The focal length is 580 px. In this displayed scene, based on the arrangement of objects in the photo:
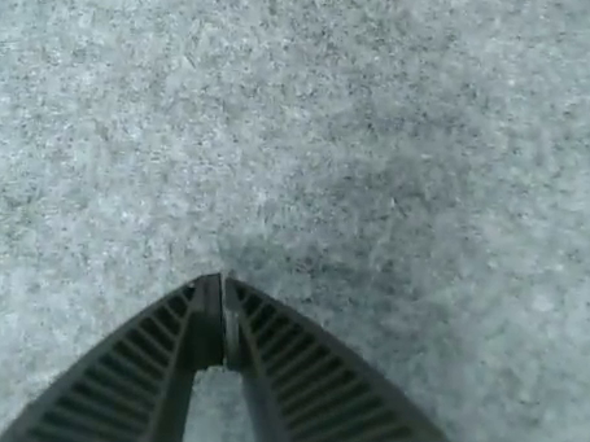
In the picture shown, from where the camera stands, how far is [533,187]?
18.2 cm

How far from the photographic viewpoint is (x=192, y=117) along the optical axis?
176mm

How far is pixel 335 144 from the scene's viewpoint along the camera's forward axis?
0.178 metres

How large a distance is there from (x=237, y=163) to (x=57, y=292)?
0.204ft

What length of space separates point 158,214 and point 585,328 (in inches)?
4.89

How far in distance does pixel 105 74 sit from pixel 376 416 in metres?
0.134

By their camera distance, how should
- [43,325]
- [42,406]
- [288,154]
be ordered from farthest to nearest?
[288,154], [43,325], [42,406]

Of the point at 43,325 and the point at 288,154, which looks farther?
the point at 288,154

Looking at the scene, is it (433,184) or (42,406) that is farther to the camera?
(433,184)

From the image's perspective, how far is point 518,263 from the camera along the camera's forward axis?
17.5 cm

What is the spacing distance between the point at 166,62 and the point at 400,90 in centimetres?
7.4

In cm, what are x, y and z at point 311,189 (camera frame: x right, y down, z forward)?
(0.5, -0.9, 17.4)

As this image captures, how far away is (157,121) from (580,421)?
0.144 m

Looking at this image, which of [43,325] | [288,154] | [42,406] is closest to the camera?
[42,406]

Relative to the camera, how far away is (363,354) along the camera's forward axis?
6.39 inches

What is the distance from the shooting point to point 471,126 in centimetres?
18.5

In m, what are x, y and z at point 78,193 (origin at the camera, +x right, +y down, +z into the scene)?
(-0.062, -0.008, 0.165)

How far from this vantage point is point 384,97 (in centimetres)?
18.4

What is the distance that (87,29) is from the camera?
7.07 inches

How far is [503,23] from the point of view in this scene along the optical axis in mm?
197

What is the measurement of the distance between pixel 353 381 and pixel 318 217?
0.262 ft

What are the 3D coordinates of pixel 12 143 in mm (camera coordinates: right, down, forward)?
(-83, -23, 167)

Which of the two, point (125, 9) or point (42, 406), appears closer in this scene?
point (42, 406)
